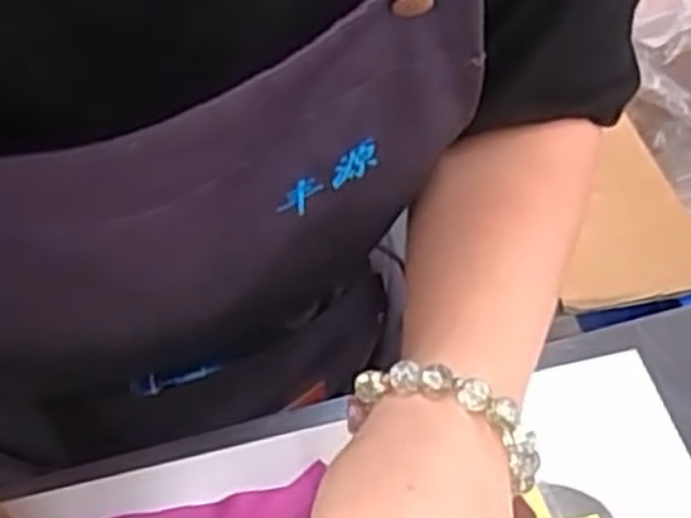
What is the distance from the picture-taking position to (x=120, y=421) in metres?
0.432

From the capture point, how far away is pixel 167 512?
0.342 meters

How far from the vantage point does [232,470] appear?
356 mm

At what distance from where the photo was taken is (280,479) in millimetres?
352

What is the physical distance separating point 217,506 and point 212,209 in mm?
124

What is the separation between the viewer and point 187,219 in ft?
0.907

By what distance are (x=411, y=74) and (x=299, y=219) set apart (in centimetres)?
6.4

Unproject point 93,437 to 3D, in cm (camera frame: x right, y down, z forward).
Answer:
(-11.8, 8.4, 43.2)

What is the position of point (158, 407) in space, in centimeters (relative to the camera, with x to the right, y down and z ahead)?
(-8.8, 7.0, 43.3)

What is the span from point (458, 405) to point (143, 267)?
10.6cm

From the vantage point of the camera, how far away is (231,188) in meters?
0.275

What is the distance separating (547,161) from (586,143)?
1.22 inches

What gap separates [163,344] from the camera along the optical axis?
379mm

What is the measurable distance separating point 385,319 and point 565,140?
0.615 feet

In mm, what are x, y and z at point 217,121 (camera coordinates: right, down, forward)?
(-32, -34, 237)

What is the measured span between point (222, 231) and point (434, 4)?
3.68 inches

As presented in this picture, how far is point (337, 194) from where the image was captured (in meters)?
0.324

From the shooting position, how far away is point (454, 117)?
323 millimetres
